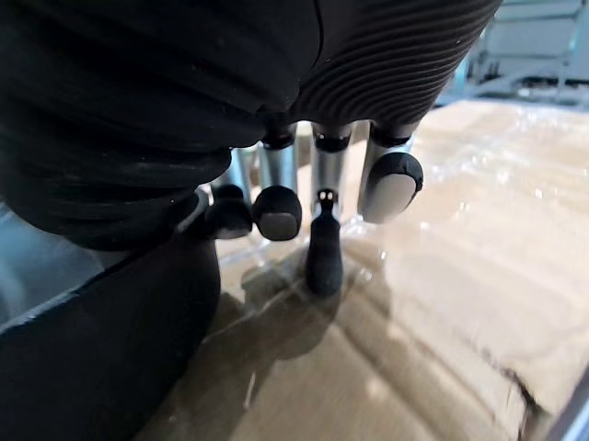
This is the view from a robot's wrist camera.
Prompt: Estimate depth: pixel (236,369). A rough figure will do.
Response: 11 cm

Prompt: Looking at this photo, what's the depth of pixel (122,270)? A rough figure will do.
Response: 8 cm

Prompt: Where along the depth axis is pixel (429,19), counting from the camera? A rough figure will do.
Response: 6 cm

Prompt: How far into the scene is pixel (438,324), counting from the camera? A rough figure will do.
Response: 11 cm

